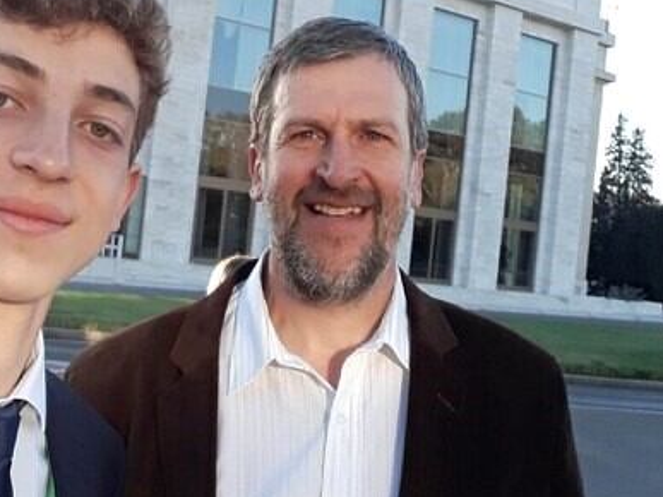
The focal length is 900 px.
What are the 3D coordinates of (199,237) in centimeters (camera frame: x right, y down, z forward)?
(-454, -39, 3080)

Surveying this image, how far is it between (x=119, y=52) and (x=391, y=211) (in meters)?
0.95

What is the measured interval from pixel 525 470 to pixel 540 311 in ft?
112

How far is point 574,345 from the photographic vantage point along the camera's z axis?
794 inches

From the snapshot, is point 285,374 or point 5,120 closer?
point 5,120

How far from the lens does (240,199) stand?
3157 cm

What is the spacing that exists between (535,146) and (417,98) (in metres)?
37.0

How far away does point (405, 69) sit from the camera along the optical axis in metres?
2.51

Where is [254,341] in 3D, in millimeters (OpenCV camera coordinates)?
(-201, 242, 2349)

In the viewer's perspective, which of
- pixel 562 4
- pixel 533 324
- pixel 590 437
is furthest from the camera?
pixel 562 4

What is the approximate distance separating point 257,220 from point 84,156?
96.6ft

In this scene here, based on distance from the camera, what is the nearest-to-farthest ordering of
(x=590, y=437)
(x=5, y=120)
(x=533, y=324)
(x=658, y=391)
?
(x=5, y=120) → (x=590, y=437) → (x=658, y=391) → (x=533, y=324)

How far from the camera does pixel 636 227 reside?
55.7 m

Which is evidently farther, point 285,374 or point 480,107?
point 480,107

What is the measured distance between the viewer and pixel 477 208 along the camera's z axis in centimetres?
3546

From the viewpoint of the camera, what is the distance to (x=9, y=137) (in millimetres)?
1609

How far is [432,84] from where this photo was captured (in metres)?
35.1

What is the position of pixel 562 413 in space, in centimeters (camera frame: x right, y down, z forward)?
(61, 43, 242)

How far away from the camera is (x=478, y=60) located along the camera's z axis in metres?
36.0

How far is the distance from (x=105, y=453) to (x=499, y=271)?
36.3 meters

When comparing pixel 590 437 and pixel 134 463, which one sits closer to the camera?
pixel 134 463

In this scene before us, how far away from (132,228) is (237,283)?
88.4ft

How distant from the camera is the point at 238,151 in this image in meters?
31.0
